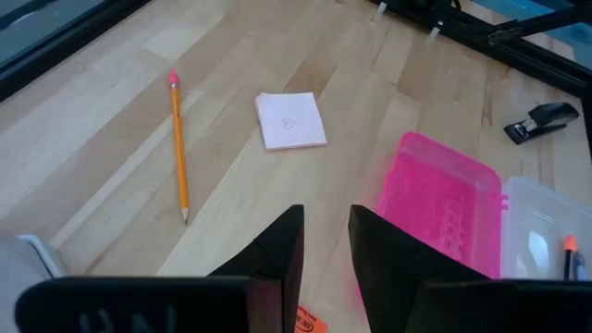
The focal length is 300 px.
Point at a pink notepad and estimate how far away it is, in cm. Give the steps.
Pixel: (290, 121)
Endpoints: (260, 122), (319, 117)
Size in the image = √((319 − 260)² + (122 − 117)²) = 59 px
Actual size ≈ 7.5 cm
Distance from the camera = focal length × actual size ÷ size in the image = 300 × 7.5 ÷ 59 = 38.1 cm
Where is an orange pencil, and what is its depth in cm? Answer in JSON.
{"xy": [173, 78], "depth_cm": 37.0}
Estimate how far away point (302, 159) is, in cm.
35.6
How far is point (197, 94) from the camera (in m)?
0.370
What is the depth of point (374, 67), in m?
0.472
